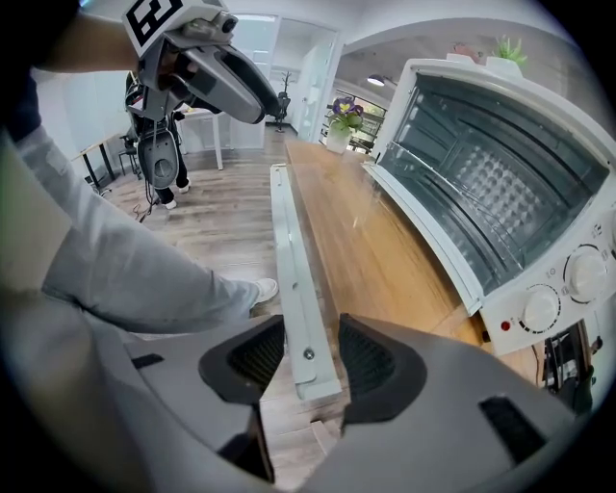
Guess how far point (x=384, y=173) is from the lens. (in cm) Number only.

27.1

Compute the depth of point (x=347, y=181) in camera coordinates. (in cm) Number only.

26.6

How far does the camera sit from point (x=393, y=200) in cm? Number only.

25.7

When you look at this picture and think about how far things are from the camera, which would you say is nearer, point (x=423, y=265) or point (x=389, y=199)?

point (x=423, y=265)

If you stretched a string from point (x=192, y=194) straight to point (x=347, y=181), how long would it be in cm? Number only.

170.8

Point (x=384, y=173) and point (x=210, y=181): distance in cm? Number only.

188.7

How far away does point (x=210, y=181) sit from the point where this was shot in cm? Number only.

142.9

